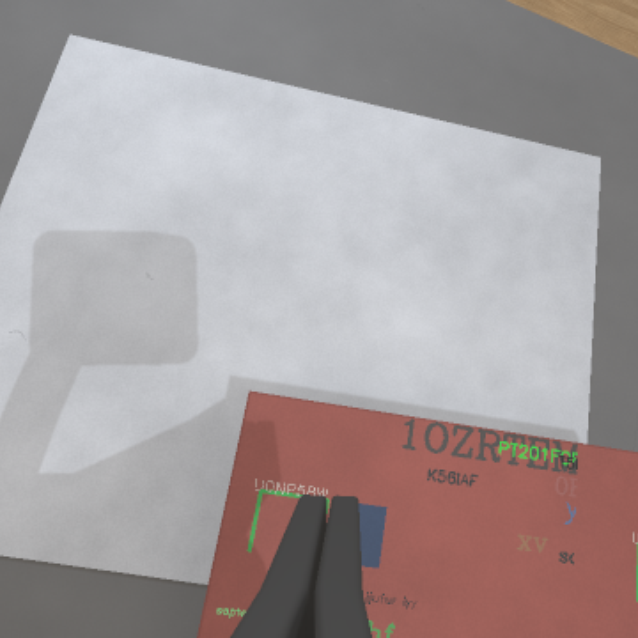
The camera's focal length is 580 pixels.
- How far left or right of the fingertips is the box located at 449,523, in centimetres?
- 2.9cm right.
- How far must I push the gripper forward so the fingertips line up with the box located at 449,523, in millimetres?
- 68mm.
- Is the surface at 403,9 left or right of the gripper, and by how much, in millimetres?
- 16mm right.
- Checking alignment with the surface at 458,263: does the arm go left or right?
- Right.
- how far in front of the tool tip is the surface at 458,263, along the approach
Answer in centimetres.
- 17.2cm.
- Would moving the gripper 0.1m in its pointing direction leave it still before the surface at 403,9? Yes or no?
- Yes.
